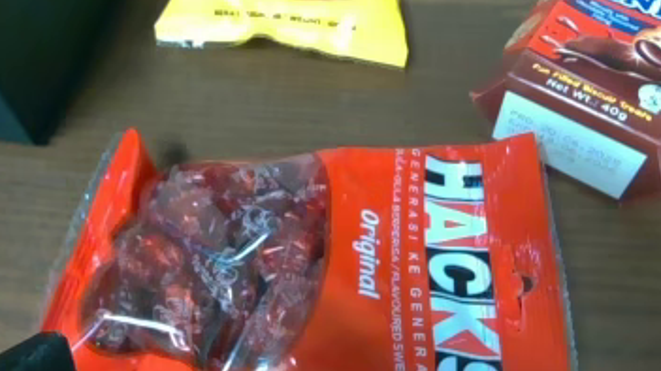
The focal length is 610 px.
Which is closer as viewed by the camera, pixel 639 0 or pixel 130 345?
pixel 130 345

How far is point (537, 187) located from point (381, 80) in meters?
0.09

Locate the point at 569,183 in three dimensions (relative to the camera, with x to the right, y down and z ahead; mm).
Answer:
(95, -1, 239)

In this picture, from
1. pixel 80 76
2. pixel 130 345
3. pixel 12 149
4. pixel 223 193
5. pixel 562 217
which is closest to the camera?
pixel 130 345

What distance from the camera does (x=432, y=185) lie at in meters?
0.21

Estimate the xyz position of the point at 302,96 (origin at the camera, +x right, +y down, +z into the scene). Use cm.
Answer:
(-1.2, -3.8, 26.4)

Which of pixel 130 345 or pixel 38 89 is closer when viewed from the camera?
pixel 130 345

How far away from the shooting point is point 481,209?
0.21m

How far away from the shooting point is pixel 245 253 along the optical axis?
0.19 metres

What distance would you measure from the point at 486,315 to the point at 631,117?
0.09 m

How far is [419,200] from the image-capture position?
0.21m

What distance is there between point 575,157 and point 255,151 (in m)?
0.12

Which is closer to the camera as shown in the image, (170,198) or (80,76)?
(170,198)

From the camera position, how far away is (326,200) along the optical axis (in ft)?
0.65

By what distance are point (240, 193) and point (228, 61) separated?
3.79 inches

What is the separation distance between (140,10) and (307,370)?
7.97 inches

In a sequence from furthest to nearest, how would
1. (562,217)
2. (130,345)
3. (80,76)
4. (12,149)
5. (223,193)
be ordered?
(80,76), (12,149), (562,217), (223,193), (130,345)

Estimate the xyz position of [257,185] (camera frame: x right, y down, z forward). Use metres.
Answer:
(-0.024, 0.000, 0.202)

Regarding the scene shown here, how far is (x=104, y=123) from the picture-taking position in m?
0.26

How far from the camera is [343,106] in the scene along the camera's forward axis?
0.26 metres

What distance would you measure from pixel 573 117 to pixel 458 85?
6.6cm

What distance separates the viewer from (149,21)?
0.950 ft

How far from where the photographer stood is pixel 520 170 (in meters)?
0.21
